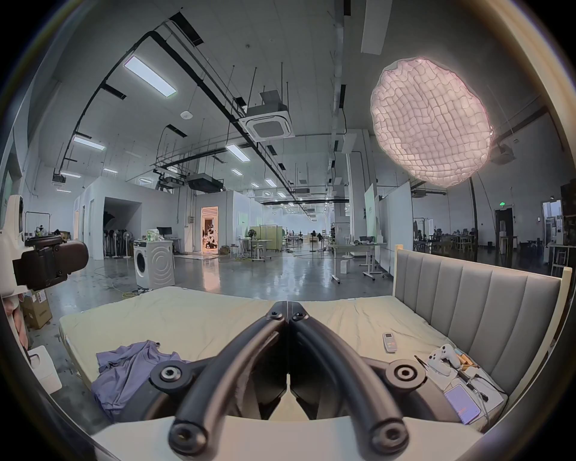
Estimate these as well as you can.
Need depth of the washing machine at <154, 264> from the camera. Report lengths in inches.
About 87.4 inches.
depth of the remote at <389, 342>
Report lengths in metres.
Roughly 0.550 metres.
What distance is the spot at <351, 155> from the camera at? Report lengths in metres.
Its depth is about 6.084 metres.
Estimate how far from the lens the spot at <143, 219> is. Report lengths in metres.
5.575 metres, roughly.
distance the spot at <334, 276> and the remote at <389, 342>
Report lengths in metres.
They're about 2.901 metres apart.
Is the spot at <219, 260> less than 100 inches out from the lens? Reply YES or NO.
NO
